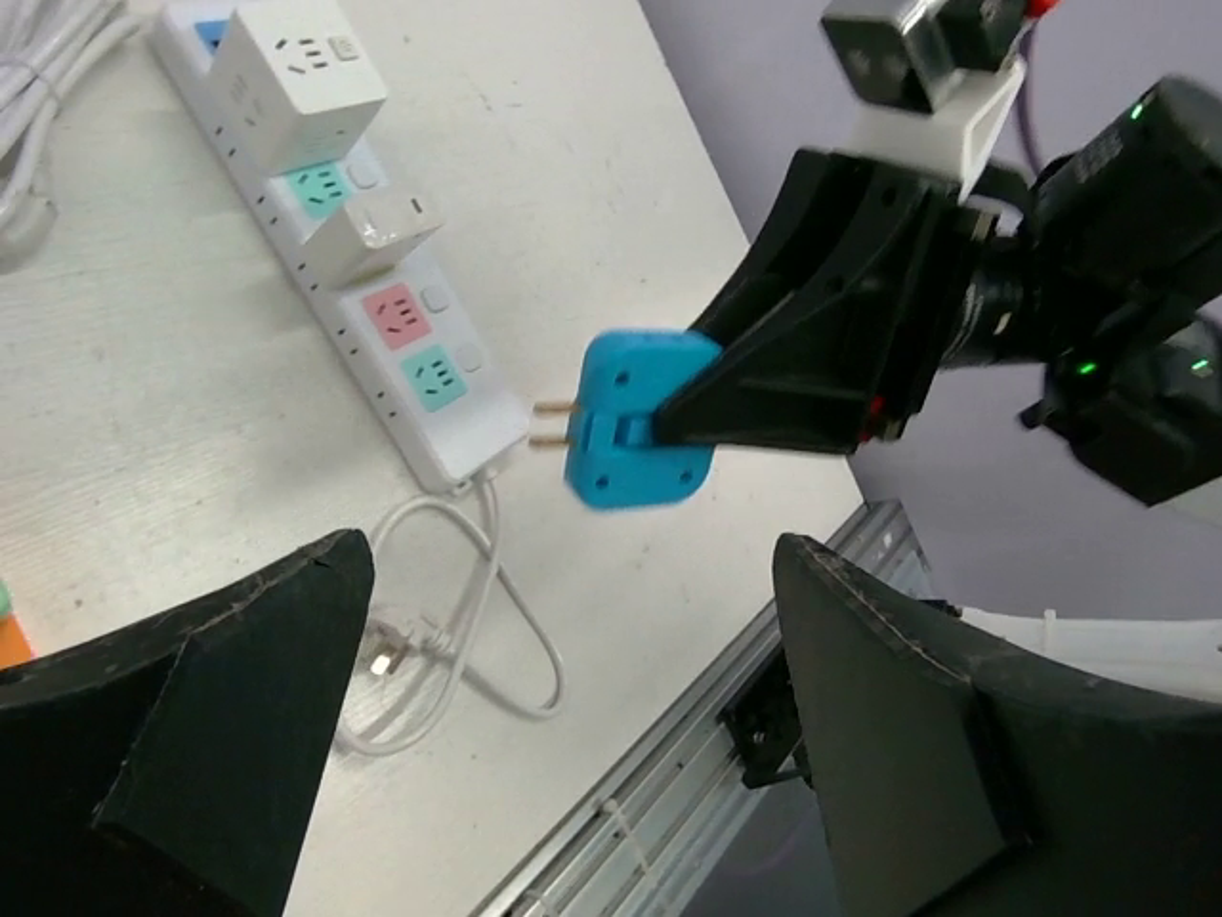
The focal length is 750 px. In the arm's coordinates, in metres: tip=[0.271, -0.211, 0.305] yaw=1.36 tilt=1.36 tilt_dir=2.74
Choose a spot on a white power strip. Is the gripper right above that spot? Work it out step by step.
White power strip: pixel (401, 329)
Spot straight below the gripper: (178, 680)
Offset right in the image ≈ 0.069 m
Offset up in the image ≈ 0.203 m
Image right, in the arm's axes = (cos(yaw), sin(yaw)) = (cos(1.36), sin(1.36)) = (0.209, 0.978)
Image up, in the arm's axes = (-sin(yaw), cos(yaw)) = (-0.978, 0.209)
Move = offset right * image right + offset up * image up = 0.069 * (0.209, 0.978) + 0.203 * (-0.978, 0.209) = (-0.184, 0.110) m
Goal = tip + move = (0.271, -0.211) + (-0.184, 0.110) = (0.087, -0.101) m
Distance to move = sqrt((-0.184)^2 + 0.110^2) = 0.214 m
Lined up (within 0.02 m)? 0.214 >= 0.02, so no
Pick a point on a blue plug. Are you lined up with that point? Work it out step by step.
Blue plug: pixel (634, 371)
Spot straight below the gripper: (178, 680)
Offset right in the image ≈ 0.063 m
Offset up in the image ≈ 0.085 m
Image right, in the arm's axes = (cos(yaw), sin(yaw)) = (cos(1.36), sin(1.36)) = (0.209, 0.978)
Image up, in the arm's axes = (-sin(yaw), cos(yaw)) = (-0.978, 0.209)
Move = offset right * image right + offset up * image up = 0.063 * (0.209, 0.978) + 0.085 * (-0.978, 0.209) = (-0.070, 0.079) m
Goal = tip + move = (0.271, -0.211) + (-0.070, 0.079) = (0.201, -0.132) m
Distance to move = sqrt((-0.070)^2 + 0.079^2) = 0.106 m
Lined up (within 0.02 m)? 0.106 >= 0.02, so no
